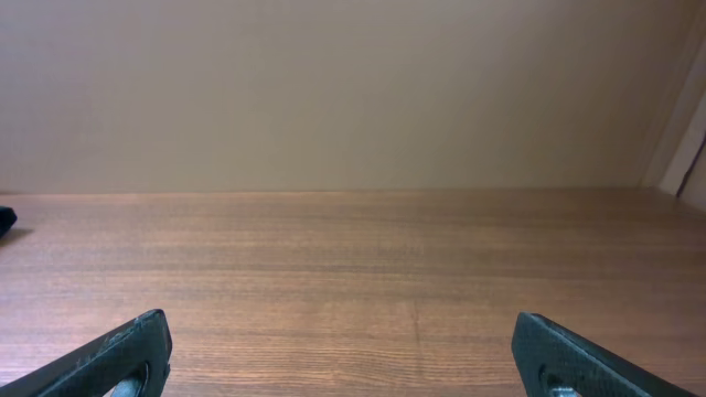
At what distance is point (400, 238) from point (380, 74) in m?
0.24

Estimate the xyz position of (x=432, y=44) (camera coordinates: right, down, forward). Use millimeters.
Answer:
(119, -217, 507)

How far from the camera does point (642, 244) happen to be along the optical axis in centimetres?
45.5

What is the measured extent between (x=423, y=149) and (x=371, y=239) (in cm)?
19.5

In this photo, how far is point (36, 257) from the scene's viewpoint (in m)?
0.46

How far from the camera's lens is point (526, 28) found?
0.49 meters

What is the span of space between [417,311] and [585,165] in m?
0.43

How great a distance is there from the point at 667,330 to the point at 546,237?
0.16 m

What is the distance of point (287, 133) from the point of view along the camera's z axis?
0.58m

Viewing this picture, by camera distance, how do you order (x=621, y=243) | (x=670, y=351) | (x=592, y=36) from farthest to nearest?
(x=592, y=36), (x=621, y=243), (x=670, y=351)

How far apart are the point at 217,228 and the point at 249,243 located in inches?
2.69

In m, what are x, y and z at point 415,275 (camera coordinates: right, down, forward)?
(0.075, 0.089, 0.410)

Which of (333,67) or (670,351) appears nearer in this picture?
(670,351)

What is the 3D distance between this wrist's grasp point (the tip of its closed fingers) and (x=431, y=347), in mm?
253

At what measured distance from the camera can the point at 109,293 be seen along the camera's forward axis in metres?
0.39

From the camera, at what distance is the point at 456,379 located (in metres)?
0.29

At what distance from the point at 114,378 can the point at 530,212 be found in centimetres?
56.3

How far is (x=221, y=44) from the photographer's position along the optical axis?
1.690 feet

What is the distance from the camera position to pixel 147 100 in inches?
22.03

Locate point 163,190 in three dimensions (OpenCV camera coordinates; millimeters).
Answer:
(-331, -13, 635)

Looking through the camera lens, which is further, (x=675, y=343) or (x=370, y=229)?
(x=370, y=229)

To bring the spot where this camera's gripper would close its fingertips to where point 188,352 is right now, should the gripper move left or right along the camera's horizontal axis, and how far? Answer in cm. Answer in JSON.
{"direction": "left", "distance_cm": 14.4}

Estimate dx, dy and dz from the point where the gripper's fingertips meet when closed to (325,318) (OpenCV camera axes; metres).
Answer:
(-0.023, 0.084, 0.257)

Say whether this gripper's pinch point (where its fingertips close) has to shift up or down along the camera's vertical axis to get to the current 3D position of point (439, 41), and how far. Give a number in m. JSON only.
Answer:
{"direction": "up", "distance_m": 0.256}

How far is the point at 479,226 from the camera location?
1.650 feet

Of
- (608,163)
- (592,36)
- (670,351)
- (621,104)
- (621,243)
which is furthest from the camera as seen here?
(608,163)

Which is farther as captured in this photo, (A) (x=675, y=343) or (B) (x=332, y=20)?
(B) (x=332, y=20)
